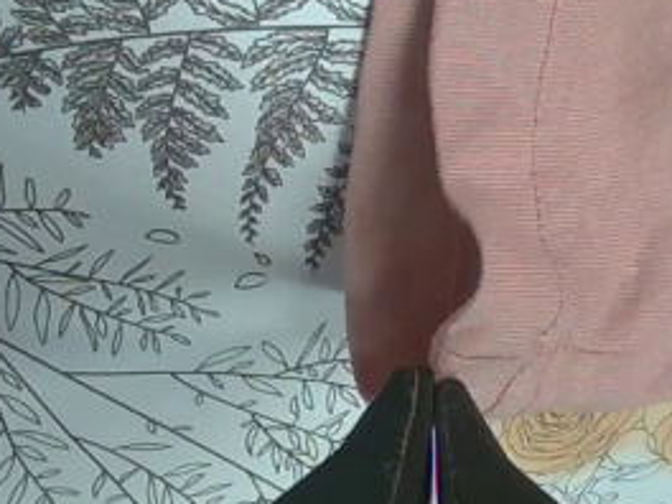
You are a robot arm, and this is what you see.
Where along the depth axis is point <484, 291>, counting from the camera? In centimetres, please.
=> About 17.1 centimetres.
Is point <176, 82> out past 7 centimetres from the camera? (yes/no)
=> yes
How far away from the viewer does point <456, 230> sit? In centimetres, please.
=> The depth is 16.7 centimetres.
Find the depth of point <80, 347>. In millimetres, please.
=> Depth: 160 millimetres.
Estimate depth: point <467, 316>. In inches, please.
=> Roughly 6.8 inches from the viewpoint.
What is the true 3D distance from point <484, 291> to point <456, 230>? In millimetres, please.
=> About 12 millimetres apart.
